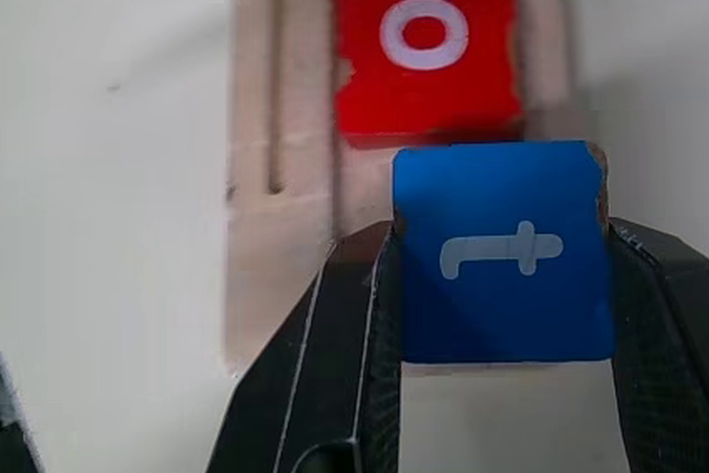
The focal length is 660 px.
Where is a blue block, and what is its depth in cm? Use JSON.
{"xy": [502, 231], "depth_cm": 9.5}
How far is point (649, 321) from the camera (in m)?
0.075
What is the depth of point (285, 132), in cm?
14.3
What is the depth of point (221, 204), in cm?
14.2
